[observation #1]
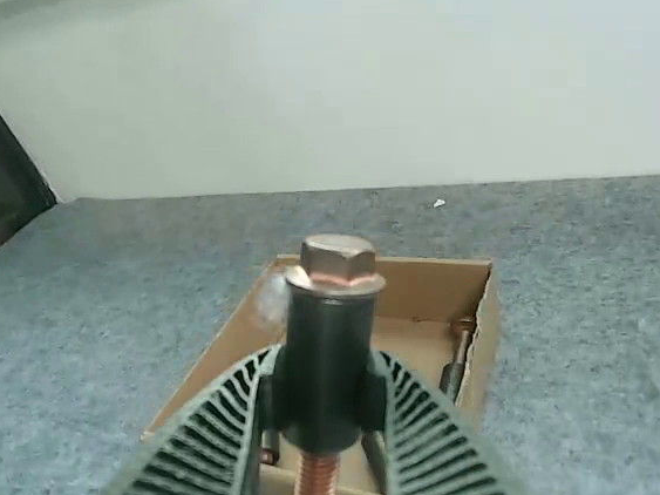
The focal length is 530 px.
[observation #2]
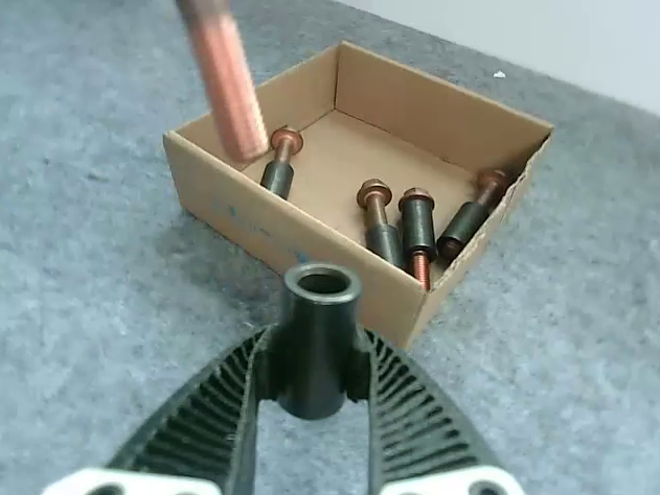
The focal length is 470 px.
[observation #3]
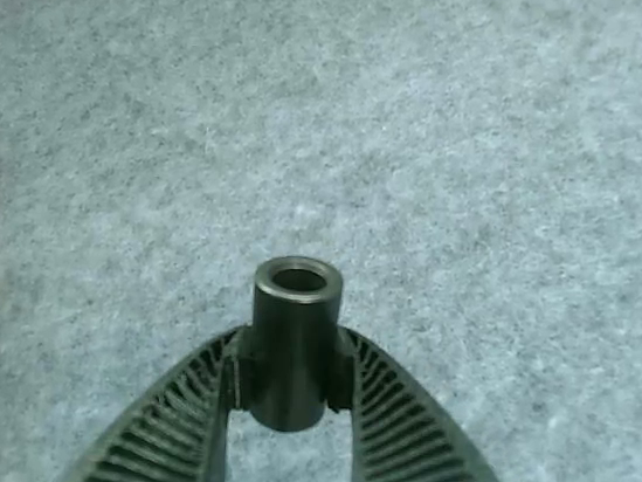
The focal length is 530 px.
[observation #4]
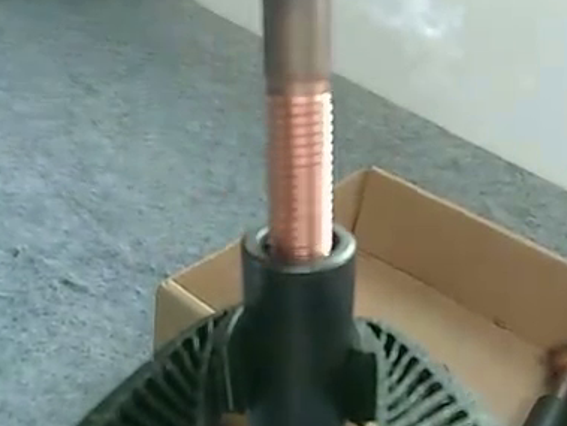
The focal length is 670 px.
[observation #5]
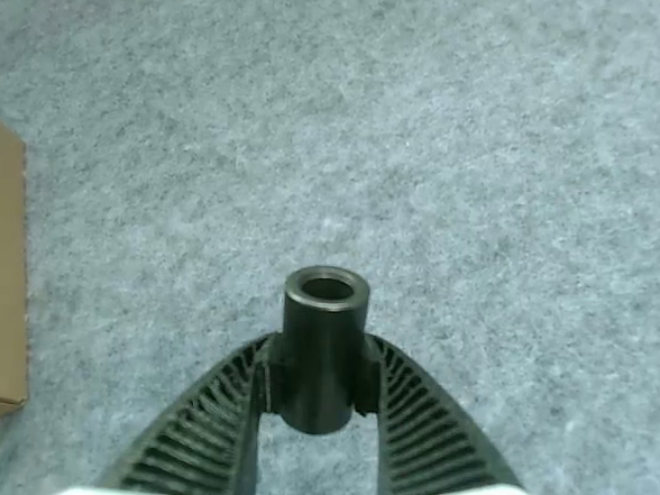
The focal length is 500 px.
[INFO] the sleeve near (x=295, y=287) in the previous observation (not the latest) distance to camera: 105mm
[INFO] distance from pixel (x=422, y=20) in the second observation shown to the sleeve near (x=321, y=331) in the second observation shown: 424mm
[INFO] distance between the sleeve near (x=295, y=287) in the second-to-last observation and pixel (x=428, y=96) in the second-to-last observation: 462mm
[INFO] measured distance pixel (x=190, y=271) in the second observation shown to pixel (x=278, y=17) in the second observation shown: 310mm
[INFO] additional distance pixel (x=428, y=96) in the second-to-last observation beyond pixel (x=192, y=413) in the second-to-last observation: 443mm
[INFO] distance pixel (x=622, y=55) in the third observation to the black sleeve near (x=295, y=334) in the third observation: 172mm
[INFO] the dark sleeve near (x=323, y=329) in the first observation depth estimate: 107mm
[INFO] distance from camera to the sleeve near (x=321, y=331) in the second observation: 107mm
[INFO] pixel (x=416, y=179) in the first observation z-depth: 489mm
